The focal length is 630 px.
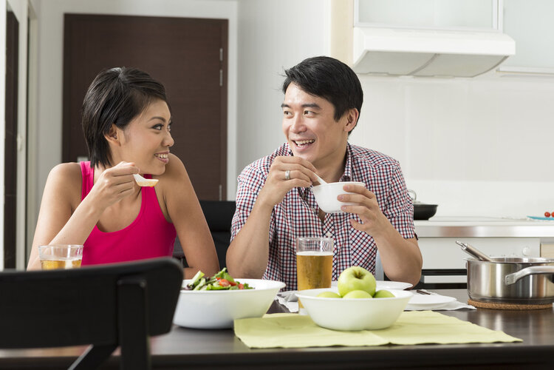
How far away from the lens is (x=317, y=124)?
6.05 ft

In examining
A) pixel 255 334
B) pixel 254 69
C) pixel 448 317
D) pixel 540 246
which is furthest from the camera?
pixel 254 69

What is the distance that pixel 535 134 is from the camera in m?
3.53

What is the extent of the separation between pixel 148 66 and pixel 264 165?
12.9 ft

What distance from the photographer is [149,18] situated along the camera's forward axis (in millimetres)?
5512

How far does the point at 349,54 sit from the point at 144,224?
167 cm

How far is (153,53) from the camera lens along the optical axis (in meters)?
5.54

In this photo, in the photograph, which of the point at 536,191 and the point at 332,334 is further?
the point at 536,191

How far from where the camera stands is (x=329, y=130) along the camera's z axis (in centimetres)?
186

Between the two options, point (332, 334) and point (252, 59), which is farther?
point (252, 59)

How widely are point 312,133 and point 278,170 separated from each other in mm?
295

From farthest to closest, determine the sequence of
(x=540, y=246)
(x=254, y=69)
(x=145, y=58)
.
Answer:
(x=145, y=58) > (x=254, y=69) > (x=540, y=246)

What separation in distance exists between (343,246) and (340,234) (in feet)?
0.11

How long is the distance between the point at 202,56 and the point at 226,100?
440 millimetres

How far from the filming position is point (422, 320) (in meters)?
1.14

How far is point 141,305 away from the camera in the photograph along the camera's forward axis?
0.60 m

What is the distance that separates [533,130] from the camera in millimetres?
3535

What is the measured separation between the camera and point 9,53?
4086 millimetres

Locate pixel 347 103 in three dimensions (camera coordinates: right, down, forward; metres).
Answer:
(0.21, -0.25, 1.91)

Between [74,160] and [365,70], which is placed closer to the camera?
[365,70]

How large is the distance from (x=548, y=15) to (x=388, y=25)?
39.9 inches

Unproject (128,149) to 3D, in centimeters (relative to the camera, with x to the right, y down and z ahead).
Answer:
(-41, -10, 173)

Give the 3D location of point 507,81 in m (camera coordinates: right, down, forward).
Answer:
(1.28, -0.57, 3.51)
